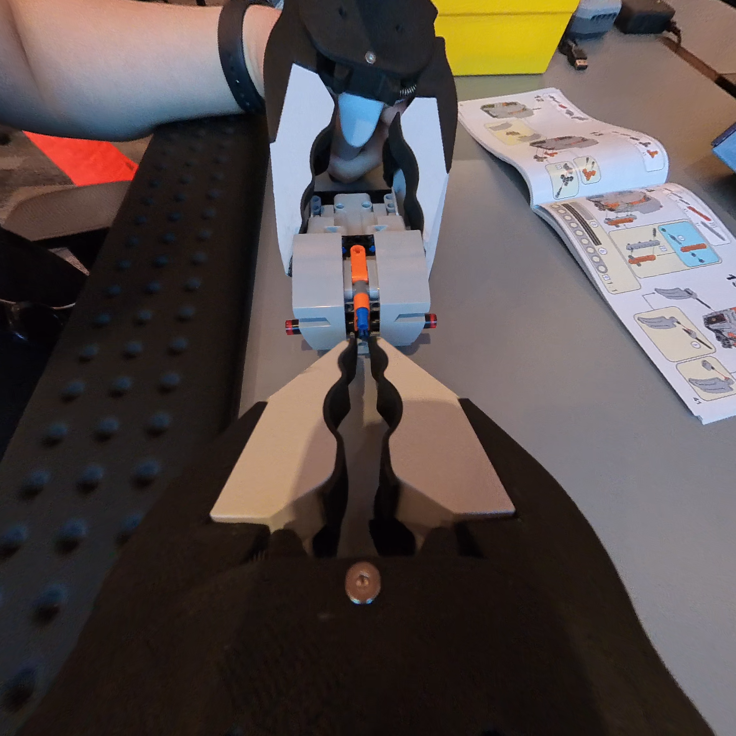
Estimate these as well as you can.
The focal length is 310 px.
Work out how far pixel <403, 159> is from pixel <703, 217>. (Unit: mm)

240

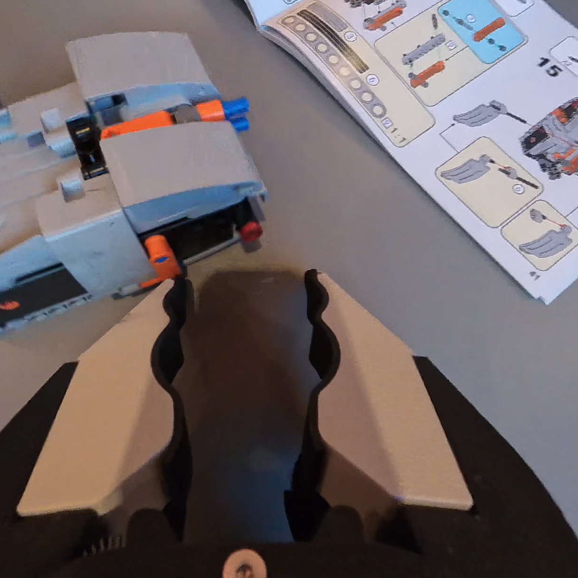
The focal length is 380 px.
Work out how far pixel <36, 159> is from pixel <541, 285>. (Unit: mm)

194

